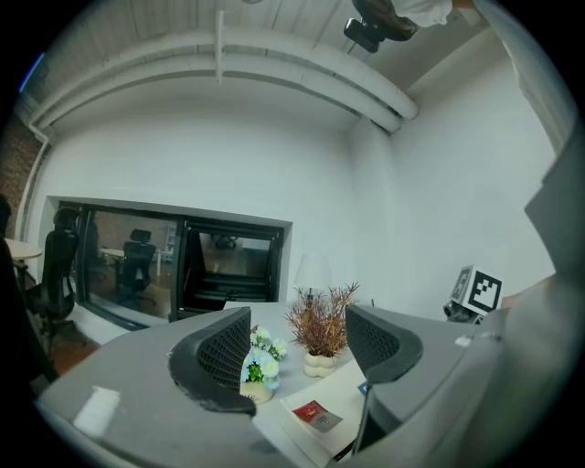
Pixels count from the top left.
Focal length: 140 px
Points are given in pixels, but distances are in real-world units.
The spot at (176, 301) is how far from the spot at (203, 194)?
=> 93.0 cm
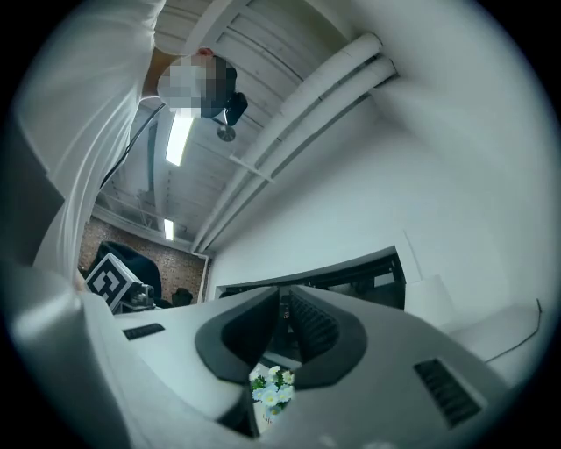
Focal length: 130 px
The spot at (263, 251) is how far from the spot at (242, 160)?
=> 115.6 cm
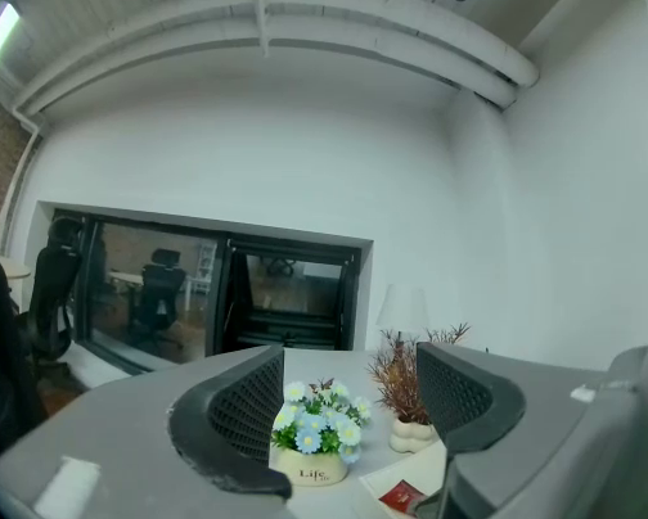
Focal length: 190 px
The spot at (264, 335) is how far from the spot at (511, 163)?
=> 202.1 cm
